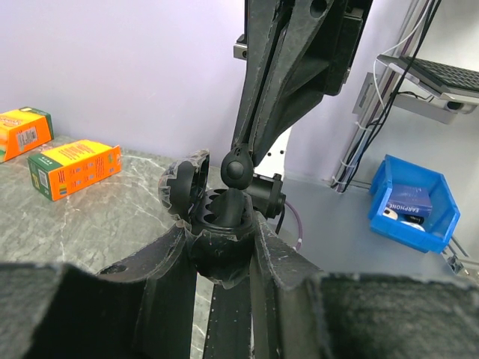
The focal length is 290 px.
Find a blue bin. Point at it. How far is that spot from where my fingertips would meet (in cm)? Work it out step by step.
Where the fingertips would meet: pixel (226, 216), depth ≈ 14.9 cm
Blue bin: pixel (415, 177), depth ≈ 78.7 cm
Forward = object depth − fingertip depth = 78.7 − 14.9 = 63.8 cm
Right of the fingertips ≈ 48.4 cm
Down from the fingertips ≈ -2.8 cm
Straight-line distance = √(forward² + right² + down²) = √(63.8² + 48.4² + (-2.8)²) = 80.1 cm
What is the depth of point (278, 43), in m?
0.140
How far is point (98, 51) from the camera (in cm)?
69.0
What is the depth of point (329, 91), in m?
0.188
